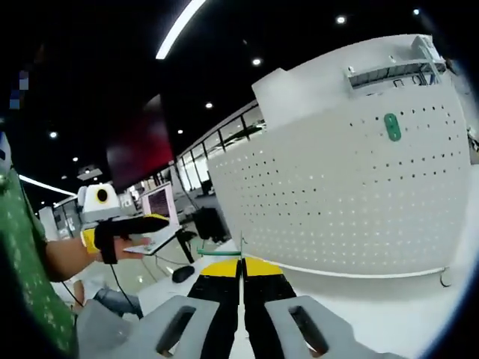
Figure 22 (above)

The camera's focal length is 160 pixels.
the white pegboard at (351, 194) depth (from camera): 23.7cm
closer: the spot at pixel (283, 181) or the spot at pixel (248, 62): the spot at pixel (283, 181)
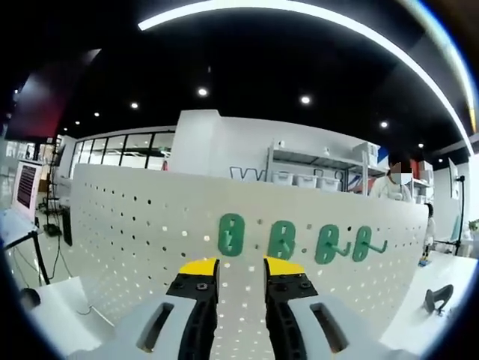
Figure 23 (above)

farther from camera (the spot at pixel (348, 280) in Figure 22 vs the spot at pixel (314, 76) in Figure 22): the spot at pixel (314, 76) in Figure 22
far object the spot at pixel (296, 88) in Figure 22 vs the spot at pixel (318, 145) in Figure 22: the spot at pixel (296, 88) in Figure 22
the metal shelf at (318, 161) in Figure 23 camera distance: 224.9cm
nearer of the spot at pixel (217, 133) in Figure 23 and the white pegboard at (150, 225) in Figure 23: the white pegboard at (150, 225) in Figure 23
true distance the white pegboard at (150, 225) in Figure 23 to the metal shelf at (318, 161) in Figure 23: 249.7cm
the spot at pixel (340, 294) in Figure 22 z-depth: 23.0cm
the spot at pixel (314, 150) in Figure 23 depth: 253.0cm
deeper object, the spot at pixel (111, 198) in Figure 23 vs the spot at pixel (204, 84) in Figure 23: the spot at pixel (204, 84) in Figure 23
